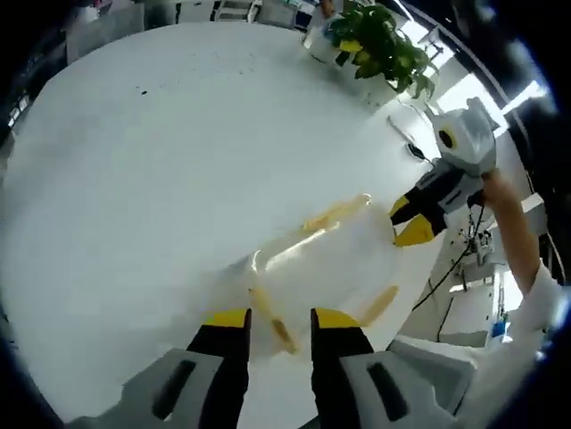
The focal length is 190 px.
Measured in 3D, the distance from the white table seen at (152, 152) to the near-end yellow latch seen at (278, 329) is eleven inches.
The distance from the camera to the near-end yellow latch seen at (278, 329) is seven inches.
Checking the spot at pixel (267, 77) against the white table seen at (152, 152), the farther from the camera turns out to be the spot at pixel (267, 77).
